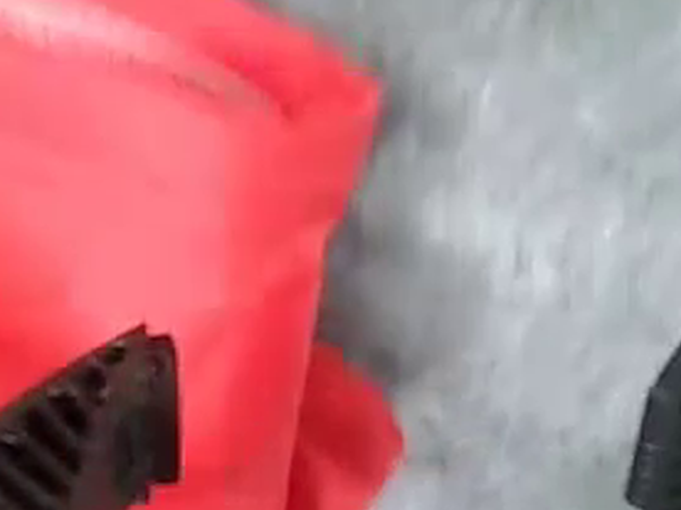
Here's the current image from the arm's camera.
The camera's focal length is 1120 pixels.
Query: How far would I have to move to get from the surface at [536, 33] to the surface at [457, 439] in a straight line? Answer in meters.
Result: ~0.064 m
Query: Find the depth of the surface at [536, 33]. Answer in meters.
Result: ~0.150 m
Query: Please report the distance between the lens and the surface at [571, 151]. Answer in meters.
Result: ~0.157 m
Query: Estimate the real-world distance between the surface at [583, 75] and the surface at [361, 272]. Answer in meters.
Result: ~0.041 m
